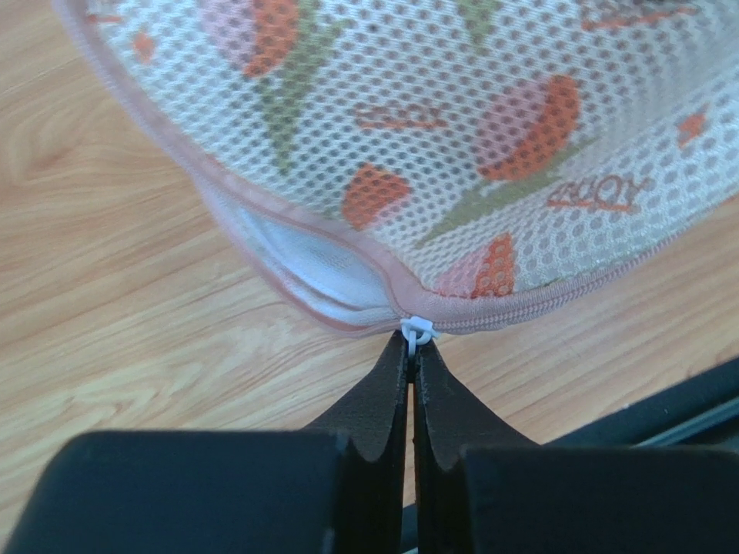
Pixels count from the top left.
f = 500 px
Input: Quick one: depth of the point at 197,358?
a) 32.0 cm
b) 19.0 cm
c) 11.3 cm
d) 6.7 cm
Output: b
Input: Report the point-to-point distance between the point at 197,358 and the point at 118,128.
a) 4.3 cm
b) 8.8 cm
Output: b
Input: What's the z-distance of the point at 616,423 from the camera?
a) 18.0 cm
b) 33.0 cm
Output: a
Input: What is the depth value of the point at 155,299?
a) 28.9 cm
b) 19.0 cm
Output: b
